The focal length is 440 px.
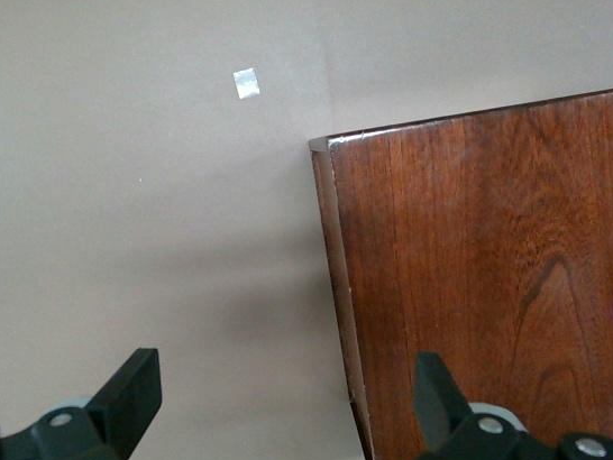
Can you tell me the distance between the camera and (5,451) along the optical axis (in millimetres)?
102

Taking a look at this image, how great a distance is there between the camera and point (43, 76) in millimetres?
467

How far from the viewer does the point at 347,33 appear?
485mm

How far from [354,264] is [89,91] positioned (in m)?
0.367

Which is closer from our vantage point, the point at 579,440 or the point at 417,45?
the point at 579,440

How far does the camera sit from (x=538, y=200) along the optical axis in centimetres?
31.8

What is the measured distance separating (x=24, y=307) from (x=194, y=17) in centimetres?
39.8

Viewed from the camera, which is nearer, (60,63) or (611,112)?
(611,112)

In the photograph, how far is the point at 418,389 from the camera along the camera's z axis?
0.469ft

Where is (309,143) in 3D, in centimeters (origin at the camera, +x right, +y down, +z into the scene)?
(0.3, -9.9, 49.8)

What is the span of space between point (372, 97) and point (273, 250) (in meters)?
0.212

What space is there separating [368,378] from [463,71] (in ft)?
1.196

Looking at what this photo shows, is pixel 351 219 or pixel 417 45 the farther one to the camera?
pixel 417 45

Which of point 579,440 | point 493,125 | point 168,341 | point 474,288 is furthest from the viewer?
point 168,341

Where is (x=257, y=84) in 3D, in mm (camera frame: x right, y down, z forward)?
(-55, -164, 487)

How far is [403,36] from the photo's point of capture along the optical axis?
0.490 m

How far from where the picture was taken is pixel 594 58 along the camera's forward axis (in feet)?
1.676

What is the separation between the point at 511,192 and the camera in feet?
1.035

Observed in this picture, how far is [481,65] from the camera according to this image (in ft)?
1.648

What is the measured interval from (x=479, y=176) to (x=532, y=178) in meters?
0.039

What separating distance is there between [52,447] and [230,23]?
1.537 ft

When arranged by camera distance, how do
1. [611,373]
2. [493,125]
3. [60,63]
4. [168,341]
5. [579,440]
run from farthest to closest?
[168,341]
[60,63]
[611,373]
[493,125]
[579,440]

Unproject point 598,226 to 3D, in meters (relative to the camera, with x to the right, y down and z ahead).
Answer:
(0.214, -0.003, 0.326)
